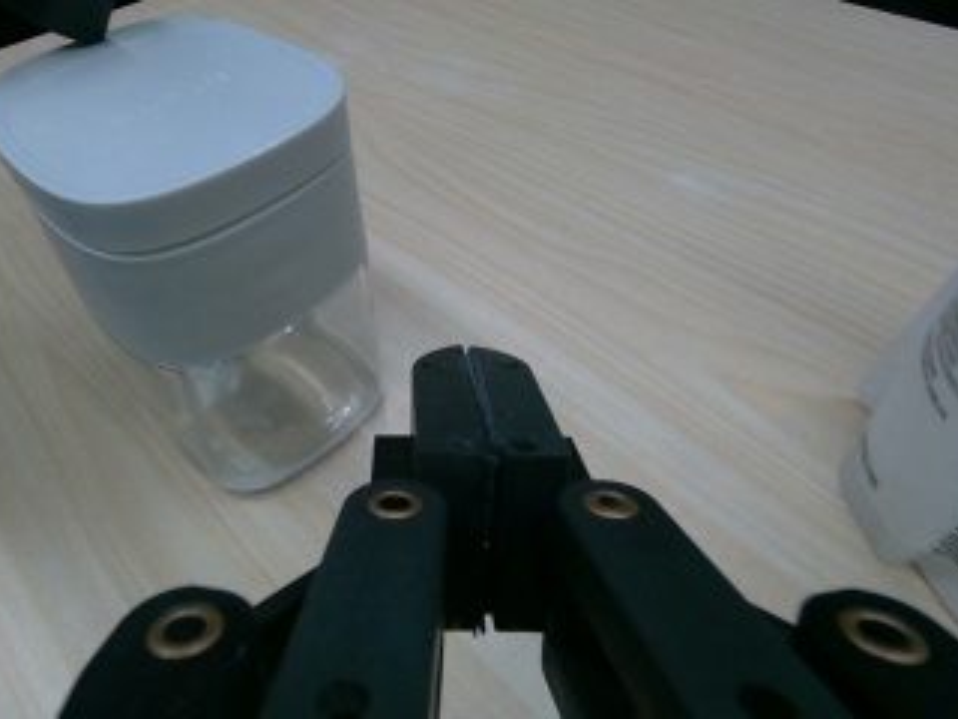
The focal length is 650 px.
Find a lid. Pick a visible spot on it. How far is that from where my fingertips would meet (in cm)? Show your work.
Where the fingertips would meet: at (460, 397), depth ≈ 11.2 cm
Lid: at (157, 127), depth ≈ 14.3 cm
Forward = object depth - fingertip depth = 14.3 - 11.2 = 3.1 cm
Right of the fingertips ≈ -6.4 cm
Down from the fingertips ≈ -5.8 cm
Distance = √(forward² + right² + down²) = √(3.1² + (-6.4)² + (-5.8)²) = 9.2 cm
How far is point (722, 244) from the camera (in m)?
0.281
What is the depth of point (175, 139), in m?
0.139
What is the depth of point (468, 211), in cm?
30.3
